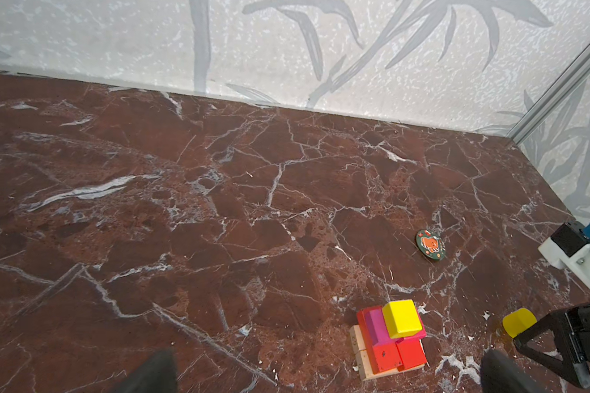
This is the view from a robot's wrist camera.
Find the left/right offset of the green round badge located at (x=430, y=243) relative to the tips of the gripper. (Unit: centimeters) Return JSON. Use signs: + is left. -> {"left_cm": -15.6}
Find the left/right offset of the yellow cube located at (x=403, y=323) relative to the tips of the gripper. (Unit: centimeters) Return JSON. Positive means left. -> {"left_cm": -7.4}
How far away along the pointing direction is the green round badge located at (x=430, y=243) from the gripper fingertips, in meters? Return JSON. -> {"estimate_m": 0.321}
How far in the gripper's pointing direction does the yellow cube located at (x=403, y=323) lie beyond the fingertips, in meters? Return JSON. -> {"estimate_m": 0.153}
